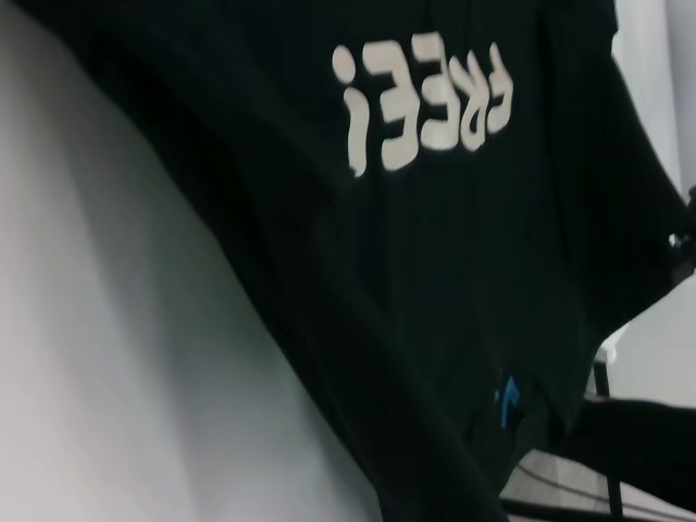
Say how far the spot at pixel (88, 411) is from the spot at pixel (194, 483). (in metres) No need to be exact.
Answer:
Looks like 0.04 m.
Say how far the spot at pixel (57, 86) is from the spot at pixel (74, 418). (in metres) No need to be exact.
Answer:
Looks like 0.08 m.
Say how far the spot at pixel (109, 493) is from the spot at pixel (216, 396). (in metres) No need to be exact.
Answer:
Looks like 0.04 m.
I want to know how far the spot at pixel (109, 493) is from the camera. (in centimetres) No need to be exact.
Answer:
About 17 cm from the camera.
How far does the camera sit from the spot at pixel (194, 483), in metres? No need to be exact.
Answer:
Roughly 0.19 m.
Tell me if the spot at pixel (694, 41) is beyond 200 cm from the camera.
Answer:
no
